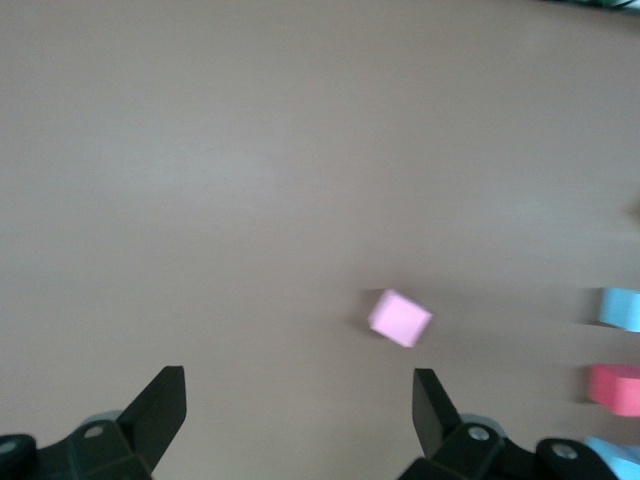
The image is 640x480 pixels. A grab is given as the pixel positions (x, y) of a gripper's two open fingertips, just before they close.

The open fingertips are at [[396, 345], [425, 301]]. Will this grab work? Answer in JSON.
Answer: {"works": true}

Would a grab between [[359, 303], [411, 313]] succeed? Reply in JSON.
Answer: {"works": false, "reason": "finger_hits_object"}

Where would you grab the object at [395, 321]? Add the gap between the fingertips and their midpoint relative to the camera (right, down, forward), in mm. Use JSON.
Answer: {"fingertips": [[384, 340], [415, 293]], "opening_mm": 90, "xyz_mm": [122, 116, 616]}

